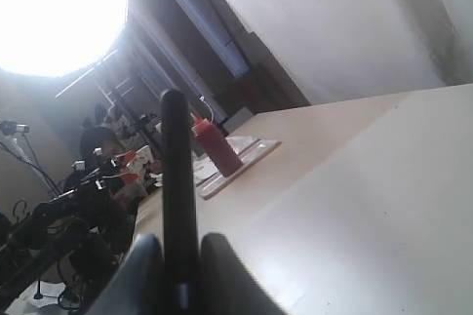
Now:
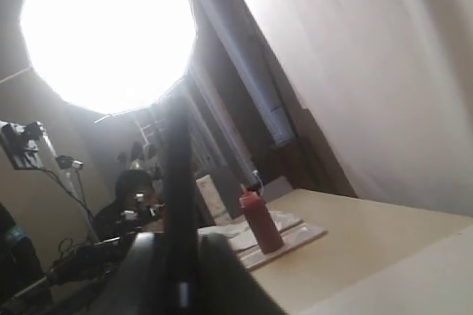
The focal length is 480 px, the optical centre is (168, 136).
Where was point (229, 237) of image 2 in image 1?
[195, 171]
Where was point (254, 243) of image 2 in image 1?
[215, 170]
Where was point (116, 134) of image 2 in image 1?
[76, 100]
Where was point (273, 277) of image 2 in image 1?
[234, 194]
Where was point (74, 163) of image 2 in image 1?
[18, 126]
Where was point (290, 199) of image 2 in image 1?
[250, 125]
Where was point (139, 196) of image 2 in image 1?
[98, 150]
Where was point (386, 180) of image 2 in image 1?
[335, 84]
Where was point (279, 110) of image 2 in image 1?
[231, 43]
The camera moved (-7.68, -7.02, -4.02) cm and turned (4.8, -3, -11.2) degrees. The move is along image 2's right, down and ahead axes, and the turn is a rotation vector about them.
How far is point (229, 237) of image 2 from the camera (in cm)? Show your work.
In image 1: (195, 171)
Lens distortion: small
Without the rotation = (195, 171) rotated by (-4.8, 3, 11.2) degrees = (209, 219)
Shift in x = 209 - 229 = -20 px
Pixels from centre = 209 - 168 = 41 px
Depth = (focal length × move right - pixels from centre × move ahead) / shift = (480 × (-7.68) - 41 × (-4.02)) / (-20) = (-3686.4 - (-164.82)) / (-20) = -3521.58 / (-20) = 176.1 cm
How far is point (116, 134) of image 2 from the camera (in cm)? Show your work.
In image 1: (76, 100)
Lens distortion: small
Without the rotation = (76, 100) rotated by (-4.8, 3, 11.2) degrees = (107, 126)
Shift in x = 107 - 116 = -9 px, too small to triangulate
Depth ≈ 438.1 cm
